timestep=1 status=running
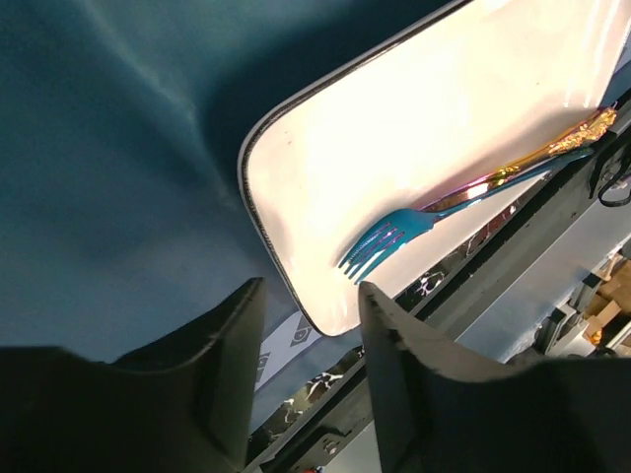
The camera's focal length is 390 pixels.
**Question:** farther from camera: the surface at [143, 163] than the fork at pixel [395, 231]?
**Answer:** no

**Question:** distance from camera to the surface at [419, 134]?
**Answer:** 19.8 centimeters

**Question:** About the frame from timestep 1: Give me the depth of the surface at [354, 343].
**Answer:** 31.7 centimeters

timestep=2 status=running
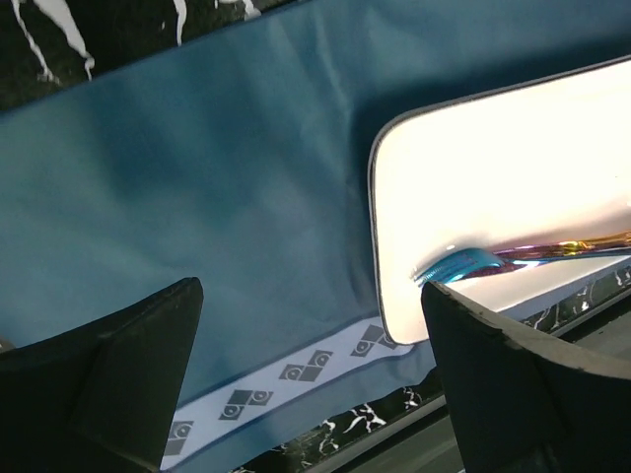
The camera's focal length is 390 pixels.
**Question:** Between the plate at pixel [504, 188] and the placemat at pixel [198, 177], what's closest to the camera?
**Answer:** the placemat

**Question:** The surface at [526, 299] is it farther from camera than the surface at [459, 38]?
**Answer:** yes

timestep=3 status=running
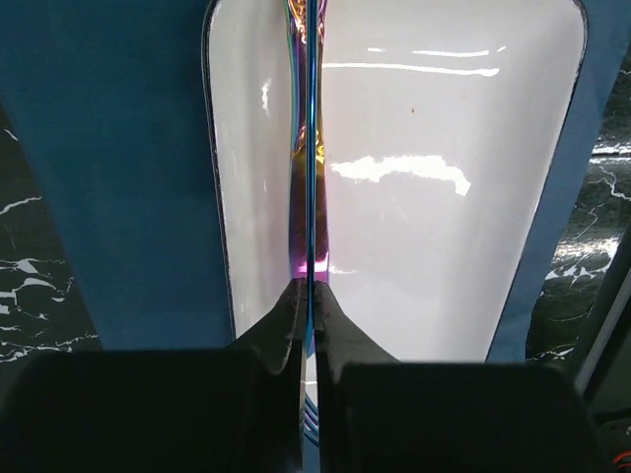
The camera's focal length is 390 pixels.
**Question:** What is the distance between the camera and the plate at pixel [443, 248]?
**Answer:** 21.4 centimeters

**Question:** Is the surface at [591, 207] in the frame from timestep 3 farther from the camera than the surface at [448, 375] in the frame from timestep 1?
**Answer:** yes

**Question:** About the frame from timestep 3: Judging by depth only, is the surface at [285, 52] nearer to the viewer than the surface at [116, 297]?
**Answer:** yes

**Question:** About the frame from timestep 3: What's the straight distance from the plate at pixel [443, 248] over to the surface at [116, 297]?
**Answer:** 18.6 centimeters

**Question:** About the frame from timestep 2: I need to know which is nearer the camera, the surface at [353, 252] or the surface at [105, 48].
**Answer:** the surface at [105, 48]

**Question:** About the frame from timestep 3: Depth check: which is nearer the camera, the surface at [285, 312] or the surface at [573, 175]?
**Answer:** the surface at [285, 312]

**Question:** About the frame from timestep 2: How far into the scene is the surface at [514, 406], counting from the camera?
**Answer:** 8.2 centimeters

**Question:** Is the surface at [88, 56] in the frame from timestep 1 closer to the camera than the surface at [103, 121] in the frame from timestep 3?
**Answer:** yes

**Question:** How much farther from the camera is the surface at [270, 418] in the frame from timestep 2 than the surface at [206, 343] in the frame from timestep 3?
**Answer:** 5.3 centimeters

